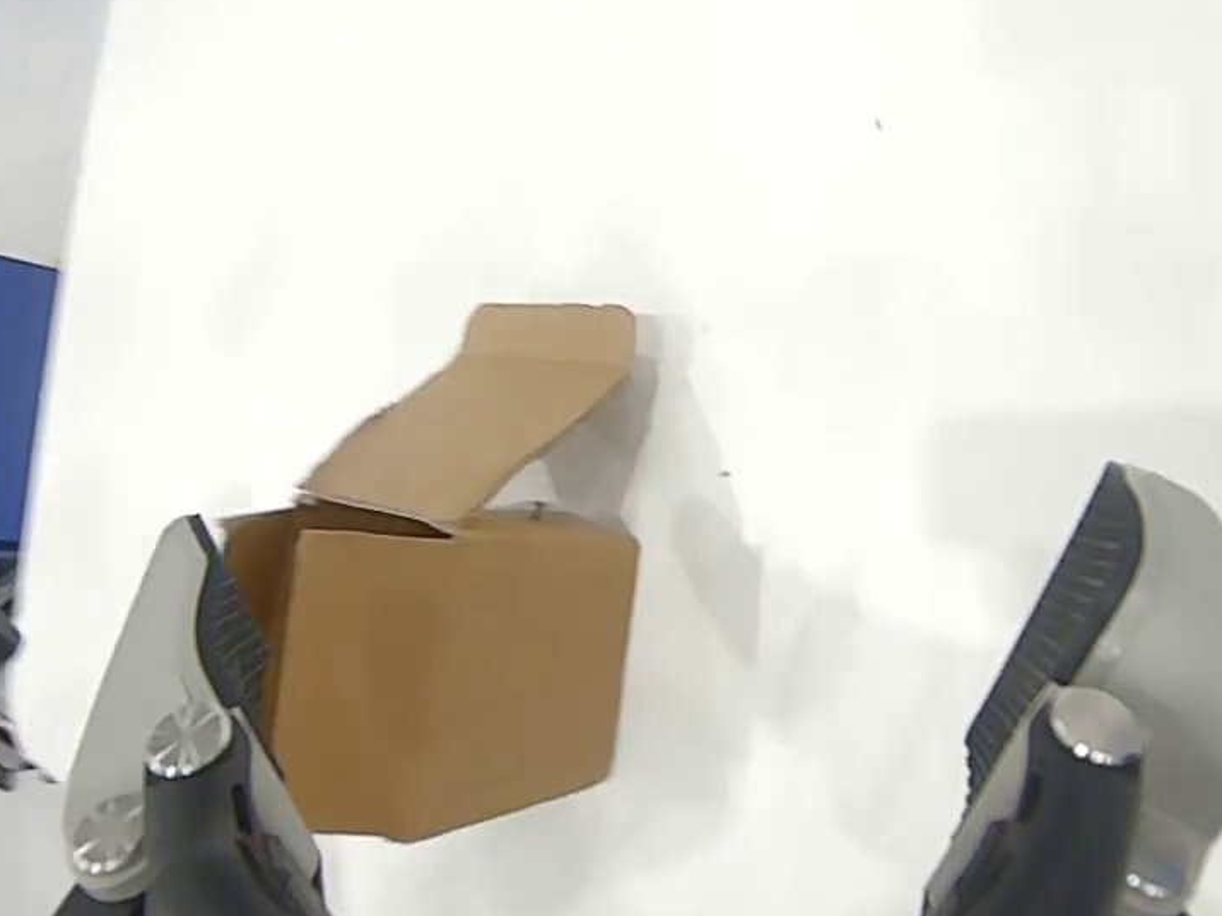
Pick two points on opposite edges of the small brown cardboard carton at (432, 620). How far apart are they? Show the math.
True size: about 13.7 cm
Opposite edges: (429, 377), (436, 832)
Size in the image = sqrt((436 - 429)^2 + (832 - 377)^2) = 455 px
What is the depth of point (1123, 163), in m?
0.199
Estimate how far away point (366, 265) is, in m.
0.365
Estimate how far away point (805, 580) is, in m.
0.233
